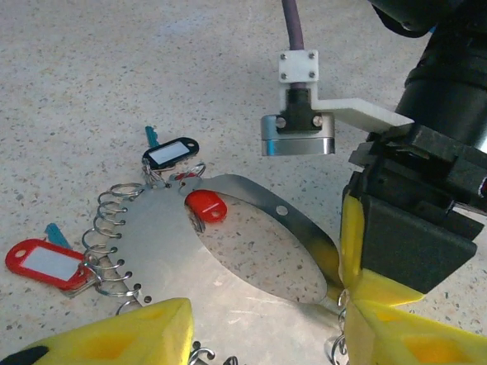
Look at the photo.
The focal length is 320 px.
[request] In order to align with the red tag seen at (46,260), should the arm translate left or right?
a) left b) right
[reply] a
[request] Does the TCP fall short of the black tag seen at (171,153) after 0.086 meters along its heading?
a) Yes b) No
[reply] a
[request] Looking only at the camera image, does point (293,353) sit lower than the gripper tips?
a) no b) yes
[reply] b
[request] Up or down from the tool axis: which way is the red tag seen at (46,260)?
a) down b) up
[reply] a
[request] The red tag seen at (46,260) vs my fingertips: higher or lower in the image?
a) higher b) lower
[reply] a
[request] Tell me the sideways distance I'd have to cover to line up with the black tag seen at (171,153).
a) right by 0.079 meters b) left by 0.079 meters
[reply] b
